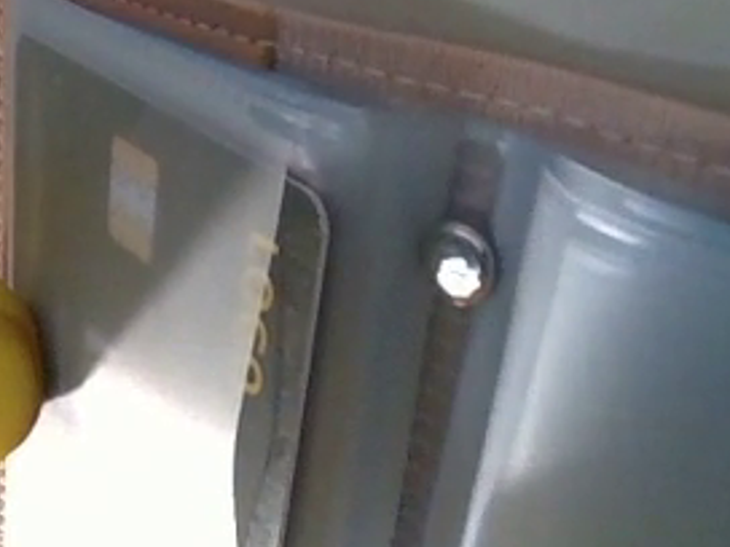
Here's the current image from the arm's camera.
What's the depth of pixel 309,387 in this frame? 0.098 metres.
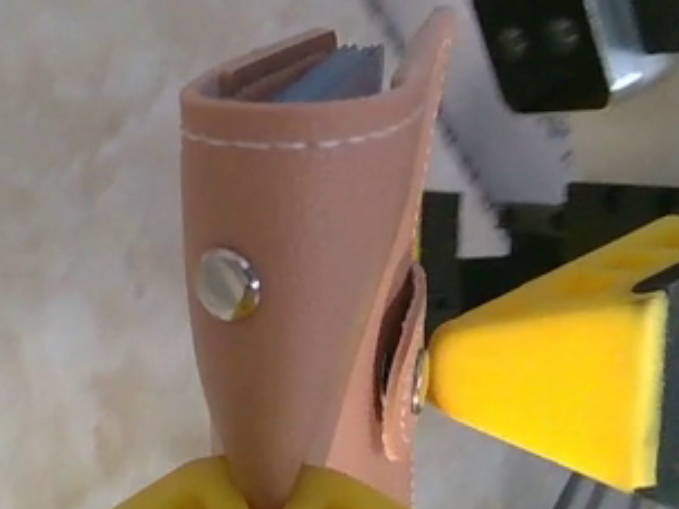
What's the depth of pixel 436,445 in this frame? 0.463 metres.
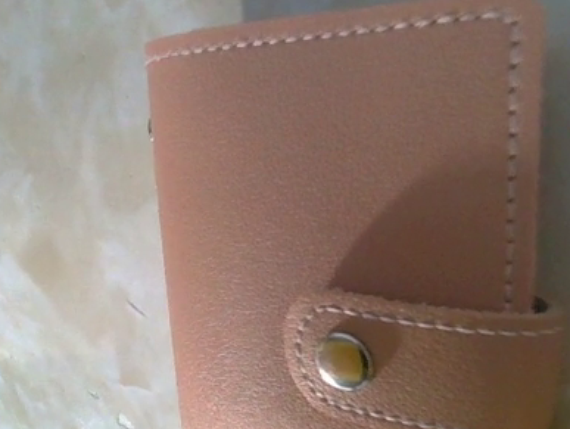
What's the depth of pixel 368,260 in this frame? 0.087 metres.
